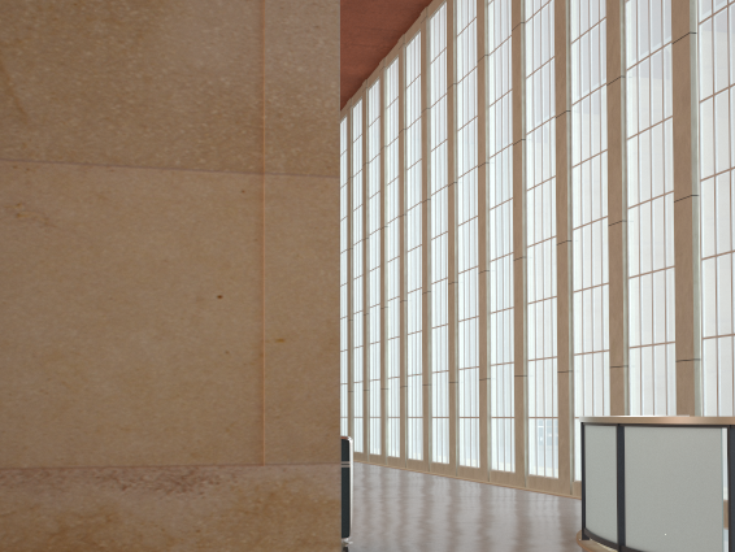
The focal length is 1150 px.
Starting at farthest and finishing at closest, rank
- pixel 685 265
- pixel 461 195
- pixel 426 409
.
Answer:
pixel 426 409, pixel 461 195, pixel 685 265

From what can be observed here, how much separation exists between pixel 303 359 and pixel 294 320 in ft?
0.93

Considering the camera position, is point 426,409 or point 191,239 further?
point 426,409

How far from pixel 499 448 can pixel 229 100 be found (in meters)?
28.6

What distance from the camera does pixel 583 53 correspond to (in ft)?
100

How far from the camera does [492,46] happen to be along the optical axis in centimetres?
3760

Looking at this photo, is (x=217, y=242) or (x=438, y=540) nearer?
(x=217, y=242)

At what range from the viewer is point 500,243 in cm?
3624

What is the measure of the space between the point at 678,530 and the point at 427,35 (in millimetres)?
34585

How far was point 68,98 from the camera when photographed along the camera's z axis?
26.5 feet

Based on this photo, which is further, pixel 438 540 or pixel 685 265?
pixel 685 265

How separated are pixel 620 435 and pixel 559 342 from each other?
1744cm

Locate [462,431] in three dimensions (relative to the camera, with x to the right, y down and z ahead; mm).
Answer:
(3294, 5376, 39278)

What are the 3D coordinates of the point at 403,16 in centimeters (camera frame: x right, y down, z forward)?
(143, -1007, 4585)

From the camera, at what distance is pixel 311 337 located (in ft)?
27.0

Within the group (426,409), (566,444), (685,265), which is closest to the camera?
(685,265)

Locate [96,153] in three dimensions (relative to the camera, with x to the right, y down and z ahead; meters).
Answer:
(-1.85, -0.82, 8.08)

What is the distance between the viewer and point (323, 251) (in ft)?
27.4

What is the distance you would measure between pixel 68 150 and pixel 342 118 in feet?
170

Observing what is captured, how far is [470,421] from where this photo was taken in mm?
38437

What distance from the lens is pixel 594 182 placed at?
97.1 ft

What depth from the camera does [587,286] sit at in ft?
97.5

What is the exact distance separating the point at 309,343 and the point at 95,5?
274 cm
